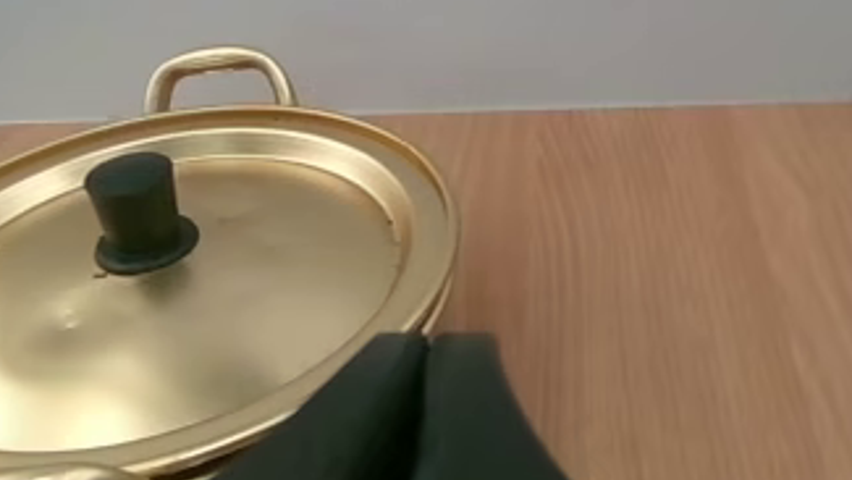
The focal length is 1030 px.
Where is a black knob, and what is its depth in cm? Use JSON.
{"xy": [140, 216], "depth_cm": 25.9}
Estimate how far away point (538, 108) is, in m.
0.507
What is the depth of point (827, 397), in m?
0.319
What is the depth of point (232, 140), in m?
0.338
